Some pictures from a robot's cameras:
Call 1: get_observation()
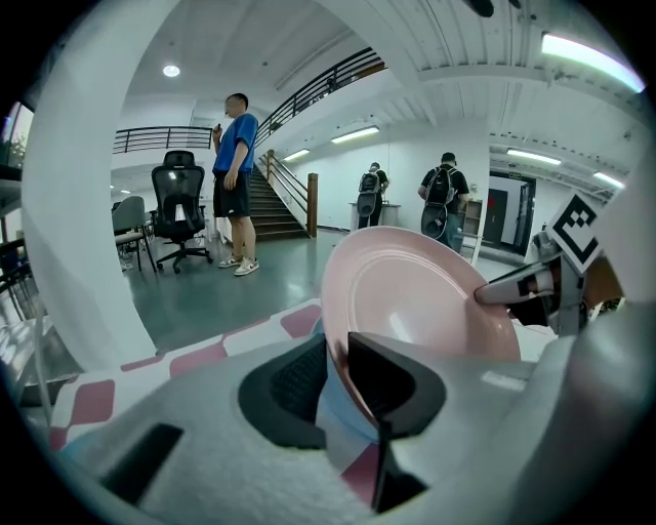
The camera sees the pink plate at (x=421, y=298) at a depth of 15 cm.
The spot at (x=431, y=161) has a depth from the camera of 227 cm.
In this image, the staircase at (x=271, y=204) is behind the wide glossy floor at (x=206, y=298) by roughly 233 cm.
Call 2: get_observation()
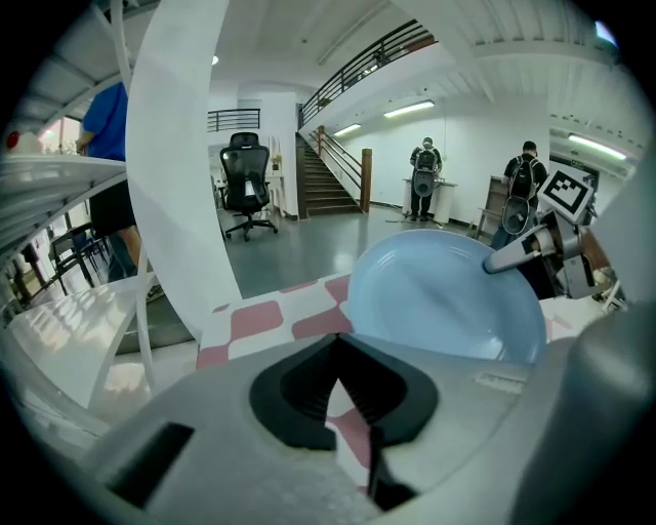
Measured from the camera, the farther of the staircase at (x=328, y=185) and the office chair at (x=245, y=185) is the staircase.
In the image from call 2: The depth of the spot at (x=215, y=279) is 52 cm.
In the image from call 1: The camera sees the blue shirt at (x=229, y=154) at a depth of 94 cm.
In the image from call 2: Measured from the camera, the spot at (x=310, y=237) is 171 cm away.
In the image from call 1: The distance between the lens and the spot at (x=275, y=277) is 127 cm.
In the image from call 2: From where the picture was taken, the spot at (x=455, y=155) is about 212 cm away.
